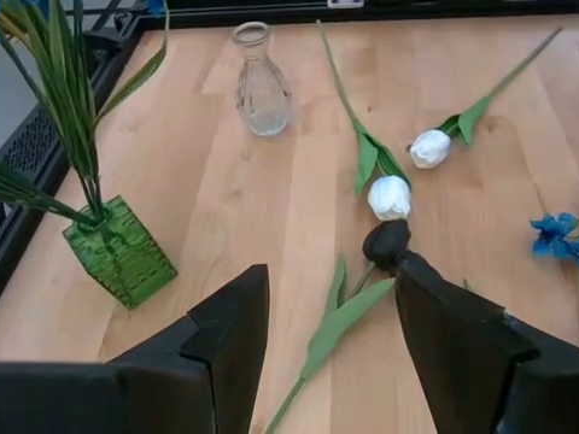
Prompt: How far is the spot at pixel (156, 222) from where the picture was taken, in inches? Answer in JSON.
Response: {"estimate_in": 15}

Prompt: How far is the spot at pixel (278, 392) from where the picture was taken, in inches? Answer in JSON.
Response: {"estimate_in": 11}

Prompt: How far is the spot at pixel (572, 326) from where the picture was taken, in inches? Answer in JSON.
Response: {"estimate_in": 11}

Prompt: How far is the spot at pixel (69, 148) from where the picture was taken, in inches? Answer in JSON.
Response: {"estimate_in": 10}

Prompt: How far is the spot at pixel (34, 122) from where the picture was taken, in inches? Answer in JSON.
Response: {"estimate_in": 38}

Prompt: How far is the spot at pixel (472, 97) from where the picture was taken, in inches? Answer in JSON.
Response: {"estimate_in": 18}

